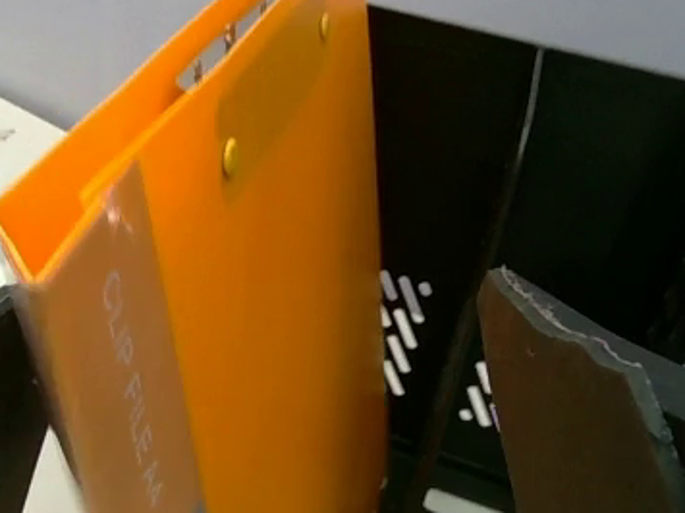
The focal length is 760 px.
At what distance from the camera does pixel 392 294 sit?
1.225 ft

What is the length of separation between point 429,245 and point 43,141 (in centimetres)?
48.4

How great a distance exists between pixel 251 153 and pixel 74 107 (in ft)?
1.971

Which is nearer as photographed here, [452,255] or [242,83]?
[242,83]

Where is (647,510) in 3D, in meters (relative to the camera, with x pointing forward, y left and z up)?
(0.084, -0.032, -0.027)

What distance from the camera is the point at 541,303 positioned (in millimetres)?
125

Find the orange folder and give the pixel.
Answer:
(240, 365)

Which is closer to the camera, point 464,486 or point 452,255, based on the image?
point 452,255

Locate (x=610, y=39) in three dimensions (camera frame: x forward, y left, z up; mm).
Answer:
(426, -152, 123)

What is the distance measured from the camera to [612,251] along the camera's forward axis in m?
0.317

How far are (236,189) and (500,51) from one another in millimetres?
163

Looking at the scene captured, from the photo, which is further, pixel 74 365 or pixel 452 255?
pixel 452 255

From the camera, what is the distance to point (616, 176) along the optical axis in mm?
298

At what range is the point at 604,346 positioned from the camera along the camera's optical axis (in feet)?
0.346

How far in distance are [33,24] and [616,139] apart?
22.97 inches

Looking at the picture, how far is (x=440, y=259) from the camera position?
35.1 cm

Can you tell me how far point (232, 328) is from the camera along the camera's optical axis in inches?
6.77

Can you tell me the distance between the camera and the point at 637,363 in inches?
3.90
